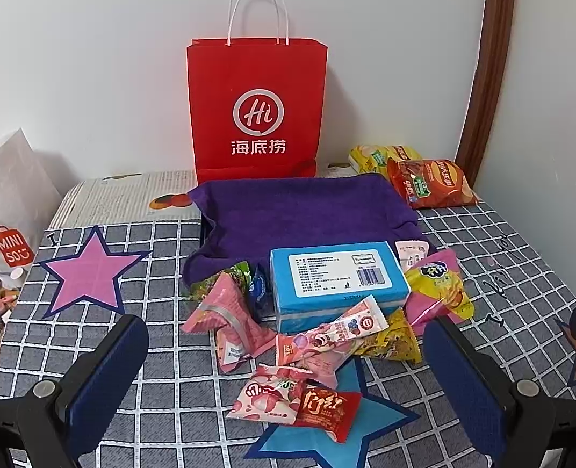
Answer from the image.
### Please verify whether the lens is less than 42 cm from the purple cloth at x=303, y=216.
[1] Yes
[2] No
[2]

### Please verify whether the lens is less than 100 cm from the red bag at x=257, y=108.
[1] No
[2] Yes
[2]

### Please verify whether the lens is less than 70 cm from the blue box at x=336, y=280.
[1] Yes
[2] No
[1]

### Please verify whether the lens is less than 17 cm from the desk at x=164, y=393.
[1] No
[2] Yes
[1]

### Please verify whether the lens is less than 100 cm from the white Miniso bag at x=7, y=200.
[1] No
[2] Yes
[2]

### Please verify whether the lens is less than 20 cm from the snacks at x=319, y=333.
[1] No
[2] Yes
[1]

